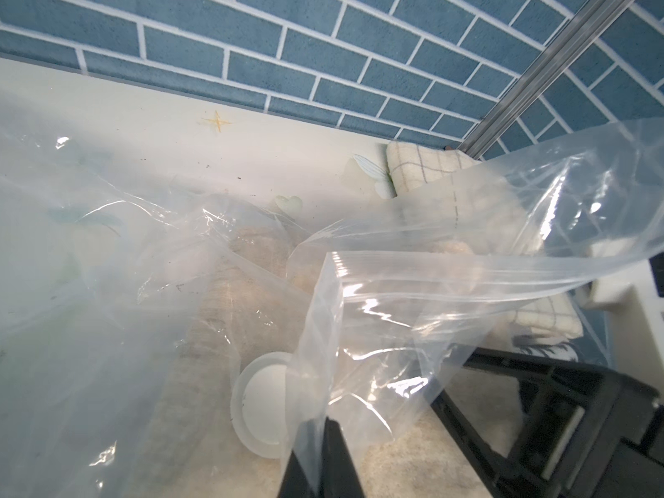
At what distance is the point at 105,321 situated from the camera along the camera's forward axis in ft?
0.610

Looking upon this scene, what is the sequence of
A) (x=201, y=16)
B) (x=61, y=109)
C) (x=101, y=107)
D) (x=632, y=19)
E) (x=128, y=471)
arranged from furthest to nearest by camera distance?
(x=632, y=19)
(x=201, y=16)
(x=101, y=107)
(x=61, y=109)
(x=128, y=471)

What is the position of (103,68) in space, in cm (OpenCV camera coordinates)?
(-26.0, -19.1, 31.5)

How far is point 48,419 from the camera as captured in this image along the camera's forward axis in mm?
150

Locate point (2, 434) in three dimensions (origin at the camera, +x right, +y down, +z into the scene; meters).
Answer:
(-0.185, 0.097, 0.139)

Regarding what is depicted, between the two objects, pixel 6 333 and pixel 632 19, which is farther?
pixel 632 19

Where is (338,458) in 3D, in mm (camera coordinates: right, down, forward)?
(2, 52, 70)

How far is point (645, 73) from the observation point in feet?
1.277

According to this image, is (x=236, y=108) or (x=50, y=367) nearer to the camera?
(x=50, y=367)

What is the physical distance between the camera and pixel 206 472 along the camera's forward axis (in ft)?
0.545

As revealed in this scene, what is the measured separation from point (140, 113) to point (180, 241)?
158 millimetres

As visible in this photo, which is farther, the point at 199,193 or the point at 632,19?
the point at 632,19

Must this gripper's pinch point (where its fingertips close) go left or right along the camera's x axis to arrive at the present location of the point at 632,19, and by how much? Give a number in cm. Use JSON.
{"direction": "right", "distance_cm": 38.8}

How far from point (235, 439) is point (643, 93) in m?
0.593

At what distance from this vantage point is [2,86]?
0.246 metres

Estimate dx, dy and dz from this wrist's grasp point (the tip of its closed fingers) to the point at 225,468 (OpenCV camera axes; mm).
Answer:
(-65, 78, 79)

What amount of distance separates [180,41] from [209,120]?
83 millimetres

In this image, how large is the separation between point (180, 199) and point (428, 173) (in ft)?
1.035

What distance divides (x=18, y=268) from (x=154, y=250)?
0.083 m

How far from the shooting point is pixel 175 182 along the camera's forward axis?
26.9 cm

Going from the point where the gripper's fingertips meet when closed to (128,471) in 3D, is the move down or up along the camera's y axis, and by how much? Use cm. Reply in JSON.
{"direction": "down", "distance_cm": 6.9}

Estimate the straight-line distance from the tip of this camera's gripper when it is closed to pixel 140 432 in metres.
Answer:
0.147

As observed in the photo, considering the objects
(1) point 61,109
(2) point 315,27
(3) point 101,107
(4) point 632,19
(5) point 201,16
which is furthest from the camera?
(4) point 632,19

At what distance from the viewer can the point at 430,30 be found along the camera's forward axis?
0.393 metres

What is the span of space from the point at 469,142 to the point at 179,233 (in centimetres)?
56.6

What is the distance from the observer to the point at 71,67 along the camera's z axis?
0.304 meters

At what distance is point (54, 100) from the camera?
260 mm
